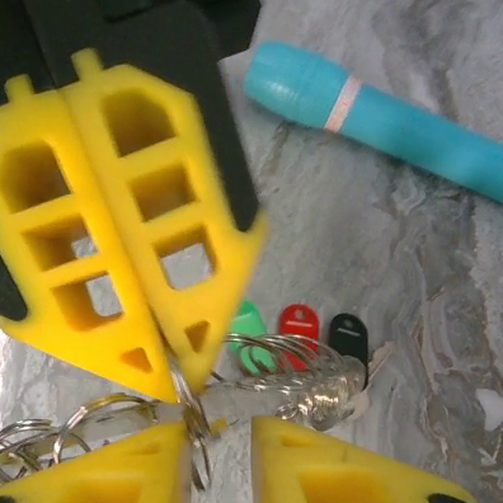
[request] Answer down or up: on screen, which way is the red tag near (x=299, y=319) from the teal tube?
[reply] down
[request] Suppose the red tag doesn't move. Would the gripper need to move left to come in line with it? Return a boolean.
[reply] false
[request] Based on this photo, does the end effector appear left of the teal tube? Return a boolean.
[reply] true
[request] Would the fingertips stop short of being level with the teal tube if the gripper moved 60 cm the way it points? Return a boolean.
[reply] false
